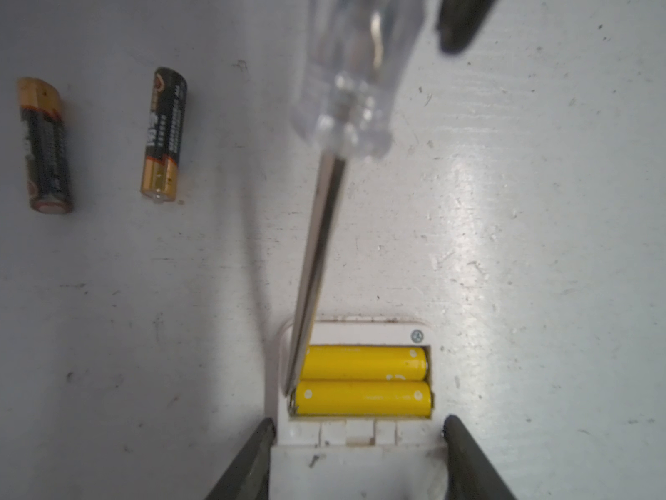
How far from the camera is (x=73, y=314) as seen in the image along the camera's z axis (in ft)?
0.331

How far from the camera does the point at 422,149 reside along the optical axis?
11.1 centimetres

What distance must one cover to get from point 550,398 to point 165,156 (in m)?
0.159

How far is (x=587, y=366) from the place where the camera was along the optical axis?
96mm

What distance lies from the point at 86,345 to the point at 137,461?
4.0 centimetres

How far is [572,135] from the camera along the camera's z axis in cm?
11.2

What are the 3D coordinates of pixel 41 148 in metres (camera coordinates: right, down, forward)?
(-0.099, -0.031, 0.105)

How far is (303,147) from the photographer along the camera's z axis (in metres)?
0.111

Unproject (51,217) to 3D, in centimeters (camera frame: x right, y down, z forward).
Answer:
(-9.9, -1.0, 10.7)

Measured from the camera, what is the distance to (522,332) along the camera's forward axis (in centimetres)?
9.8

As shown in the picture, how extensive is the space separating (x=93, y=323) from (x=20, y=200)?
0.161ft

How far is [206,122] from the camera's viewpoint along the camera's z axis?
0.113 meters

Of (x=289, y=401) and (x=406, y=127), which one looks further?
(x=406, y=127)

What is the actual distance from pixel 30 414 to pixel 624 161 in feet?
0.772

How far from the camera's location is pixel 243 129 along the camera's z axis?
0.113m

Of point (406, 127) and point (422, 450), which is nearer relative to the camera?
point (422, 450)
